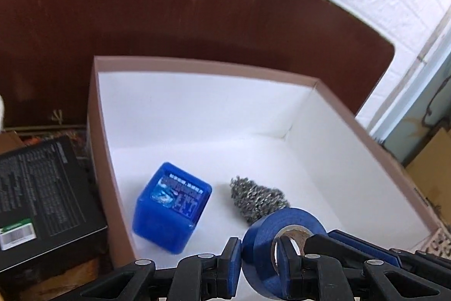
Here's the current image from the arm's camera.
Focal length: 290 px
(1) If a robot cleared objects in order of distance from the camera, nearest first, would the blue tape roll be cleared before the blue cube seen at (172,208)?
Solution: yes
(2) Turn this picture upside down. Is the blue cube seen at (172,208) then on the right or left of the blue tape roll?
Solution: right
(3) Would a block dropped immediately to the image-right of the blue cube seen at (172,208) crowd the space between the blue cube seen at (172,208) and the blue tape roll?
Solution: yes
(4) A scanner reads this picture one horizontal line at a time, beginning with the bottom line. Which of the steel scourer or the blue tape roll does it reach first?
Solution: the blue tape roll
